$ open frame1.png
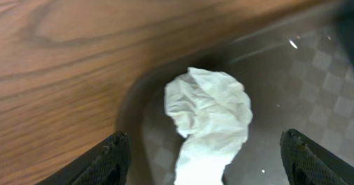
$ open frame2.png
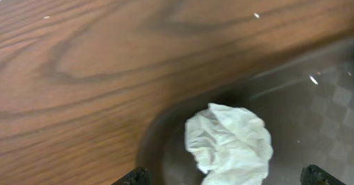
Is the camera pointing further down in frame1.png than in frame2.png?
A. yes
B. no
A
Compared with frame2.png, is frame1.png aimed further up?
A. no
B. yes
A
